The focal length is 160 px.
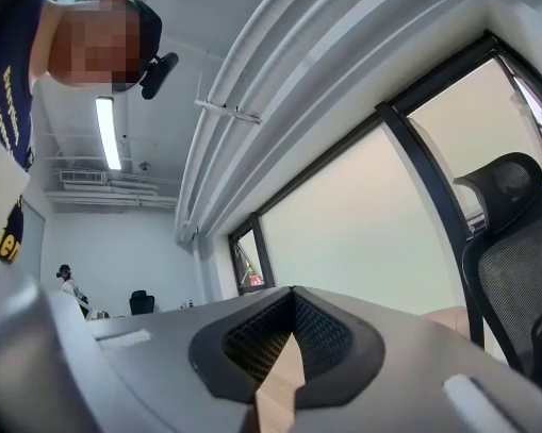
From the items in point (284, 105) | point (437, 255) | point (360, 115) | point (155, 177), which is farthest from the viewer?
point (155, 177)

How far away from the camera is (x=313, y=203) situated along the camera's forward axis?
128.8 cm

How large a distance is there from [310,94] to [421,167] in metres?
0.782

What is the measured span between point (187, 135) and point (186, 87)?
79.4 cm

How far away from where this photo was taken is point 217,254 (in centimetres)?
243.9

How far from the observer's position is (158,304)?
248.3 cm

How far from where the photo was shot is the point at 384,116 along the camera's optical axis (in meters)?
0.690

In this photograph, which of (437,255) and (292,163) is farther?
(292,163)

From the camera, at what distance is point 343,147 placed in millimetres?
983

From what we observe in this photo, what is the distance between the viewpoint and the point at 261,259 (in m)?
1.795

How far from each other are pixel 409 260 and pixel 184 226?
2819 mm

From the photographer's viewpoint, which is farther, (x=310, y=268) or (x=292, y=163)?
(x=310, y=268)

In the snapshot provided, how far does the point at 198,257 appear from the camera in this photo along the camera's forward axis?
2863mm

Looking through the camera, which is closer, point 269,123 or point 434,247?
point 434,247

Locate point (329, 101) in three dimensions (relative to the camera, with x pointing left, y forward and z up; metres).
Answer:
(-0.304, 0.728, 0.636)

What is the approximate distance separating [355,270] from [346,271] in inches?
2.75

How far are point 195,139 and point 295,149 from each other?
0.695 m

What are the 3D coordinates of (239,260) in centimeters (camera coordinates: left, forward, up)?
(51.3, 253.5, -68.9)

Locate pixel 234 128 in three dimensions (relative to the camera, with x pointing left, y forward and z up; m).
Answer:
(0.255, 0.997, 0.585)

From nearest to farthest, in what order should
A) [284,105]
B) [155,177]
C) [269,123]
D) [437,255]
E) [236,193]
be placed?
[437,255] → [284,105] → [269,123] → [236,193] → [155,177]

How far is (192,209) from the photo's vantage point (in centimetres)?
228.2

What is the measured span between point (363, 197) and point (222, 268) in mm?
2184

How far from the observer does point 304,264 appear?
4.519ft
